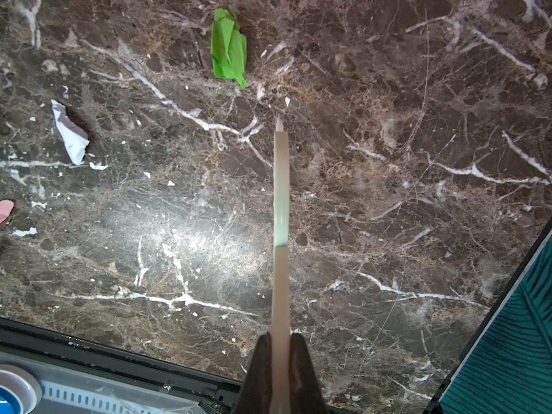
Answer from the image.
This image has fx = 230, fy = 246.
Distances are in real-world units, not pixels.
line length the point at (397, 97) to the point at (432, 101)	3.9 centimeters
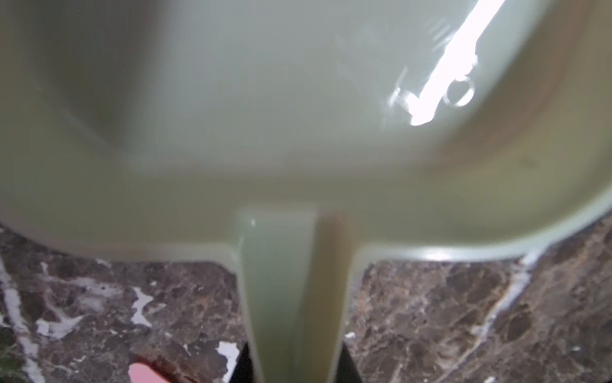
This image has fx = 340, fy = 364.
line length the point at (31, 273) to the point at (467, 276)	14.7 centimeters
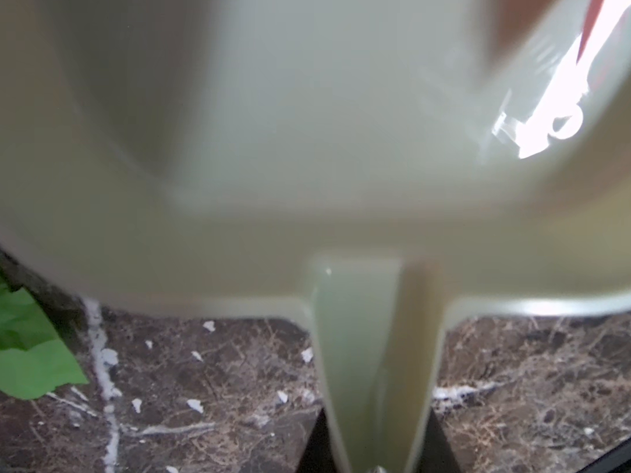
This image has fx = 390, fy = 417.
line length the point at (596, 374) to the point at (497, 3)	12.8 centimeters
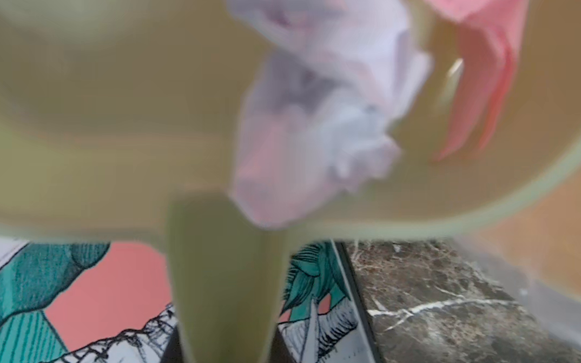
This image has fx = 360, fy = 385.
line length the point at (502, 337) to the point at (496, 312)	2.1 centimeters
